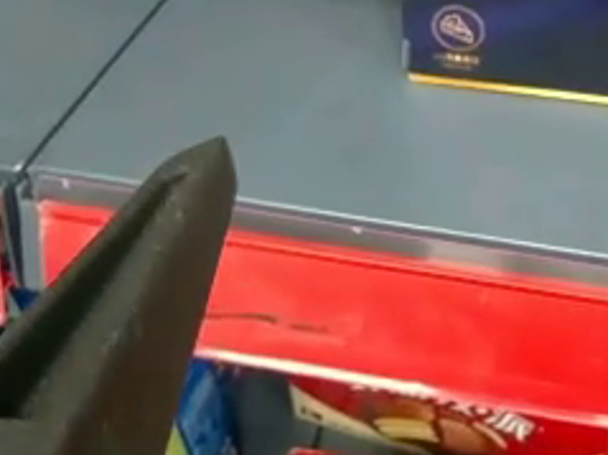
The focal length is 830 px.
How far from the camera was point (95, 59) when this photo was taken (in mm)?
315

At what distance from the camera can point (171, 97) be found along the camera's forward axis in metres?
0.296

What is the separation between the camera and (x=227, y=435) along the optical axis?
640 millimetres

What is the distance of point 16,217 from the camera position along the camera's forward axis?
0.281 m

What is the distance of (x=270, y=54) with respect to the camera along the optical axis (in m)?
0.307

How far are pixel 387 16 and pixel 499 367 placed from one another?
0.480ft

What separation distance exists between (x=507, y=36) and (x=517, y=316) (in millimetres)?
93

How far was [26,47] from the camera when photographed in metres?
0.322

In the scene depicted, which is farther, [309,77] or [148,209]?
[309,77]

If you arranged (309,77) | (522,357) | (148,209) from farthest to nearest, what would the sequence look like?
(309,77) → (522,357) → (148,209)

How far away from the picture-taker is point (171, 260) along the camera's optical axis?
10.3 centimetres

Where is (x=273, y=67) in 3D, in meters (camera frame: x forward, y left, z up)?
(0.302, 0.010, 0.056)

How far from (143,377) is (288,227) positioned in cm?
15.3

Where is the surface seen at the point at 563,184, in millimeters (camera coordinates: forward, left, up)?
(243, -78, 13)

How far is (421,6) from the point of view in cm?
26.5

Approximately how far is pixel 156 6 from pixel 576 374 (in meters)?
0.211

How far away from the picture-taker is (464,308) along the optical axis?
234 millimetres

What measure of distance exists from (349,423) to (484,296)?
42.1 cm

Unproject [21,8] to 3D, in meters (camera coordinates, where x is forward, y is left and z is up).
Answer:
(0.340, 0.102, 0.082)

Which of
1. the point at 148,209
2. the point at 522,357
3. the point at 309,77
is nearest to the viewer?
the point at 148,209

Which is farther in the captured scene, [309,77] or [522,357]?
[309,77]

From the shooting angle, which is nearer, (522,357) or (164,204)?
(164,204)

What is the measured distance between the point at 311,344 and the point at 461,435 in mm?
349
